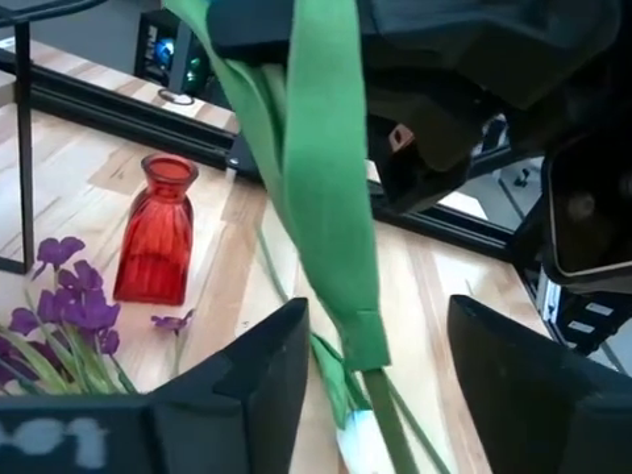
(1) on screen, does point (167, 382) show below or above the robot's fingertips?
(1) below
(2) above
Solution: (1)
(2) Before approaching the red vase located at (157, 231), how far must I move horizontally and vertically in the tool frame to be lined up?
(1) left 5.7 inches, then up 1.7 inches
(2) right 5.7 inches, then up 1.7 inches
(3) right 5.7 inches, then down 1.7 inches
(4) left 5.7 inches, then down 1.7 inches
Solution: (4)
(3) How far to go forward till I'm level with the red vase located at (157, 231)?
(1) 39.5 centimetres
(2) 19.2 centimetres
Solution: (2)
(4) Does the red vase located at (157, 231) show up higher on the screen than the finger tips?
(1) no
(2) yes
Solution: (2)
